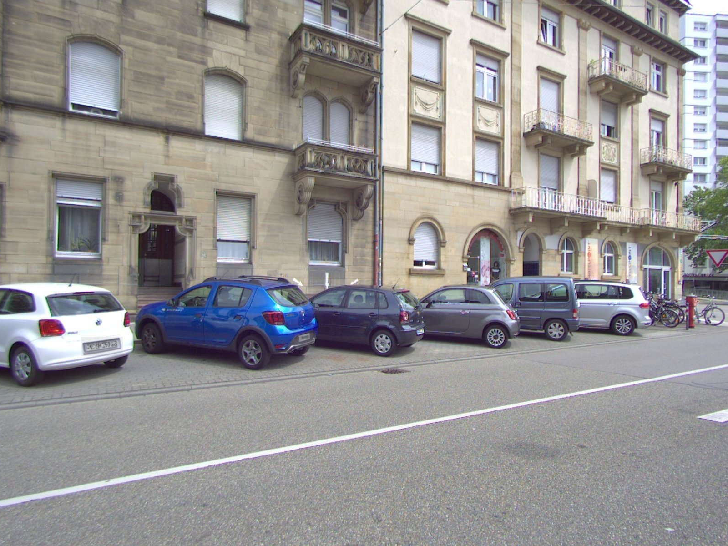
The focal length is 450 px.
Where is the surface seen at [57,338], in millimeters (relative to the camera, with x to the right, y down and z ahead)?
(-4563, 941, 6559)

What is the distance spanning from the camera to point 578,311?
48.7 ft

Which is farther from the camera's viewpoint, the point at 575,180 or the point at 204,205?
the point at 575,180

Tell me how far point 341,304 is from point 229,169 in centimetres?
650

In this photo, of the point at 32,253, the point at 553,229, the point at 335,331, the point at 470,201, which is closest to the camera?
the point at 335,331

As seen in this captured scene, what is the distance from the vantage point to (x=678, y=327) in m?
15.9

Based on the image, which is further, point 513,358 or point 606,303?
point 606,303

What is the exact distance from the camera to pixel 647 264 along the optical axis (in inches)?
1082

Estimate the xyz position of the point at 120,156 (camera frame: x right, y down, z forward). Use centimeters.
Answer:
(-677, -310, 1231)

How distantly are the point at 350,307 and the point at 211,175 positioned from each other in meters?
6.65

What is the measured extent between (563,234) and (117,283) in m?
20.5

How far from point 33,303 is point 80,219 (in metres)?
6.88

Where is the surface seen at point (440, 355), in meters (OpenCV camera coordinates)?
(1.67, 1.73, 9.87)

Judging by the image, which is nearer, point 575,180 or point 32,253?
point 32,253

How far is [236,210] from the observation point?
14.3m

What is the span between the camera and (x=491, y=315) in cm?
1140

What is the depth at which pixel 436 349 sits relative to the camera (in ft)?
34.2

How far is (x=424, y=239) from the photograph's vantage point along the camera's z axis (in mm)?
18353

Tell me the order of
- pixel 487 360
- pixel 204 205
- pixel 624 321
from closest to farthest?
pixel 487 360, pixel 204 205, pixel 624 321

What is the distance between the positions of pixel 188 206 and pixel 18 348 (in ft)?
24.1

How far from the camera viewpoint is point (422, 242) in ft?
59.9

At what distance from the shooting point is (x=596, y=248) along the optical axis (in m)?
24.4

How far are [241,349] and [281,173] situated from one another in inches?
315
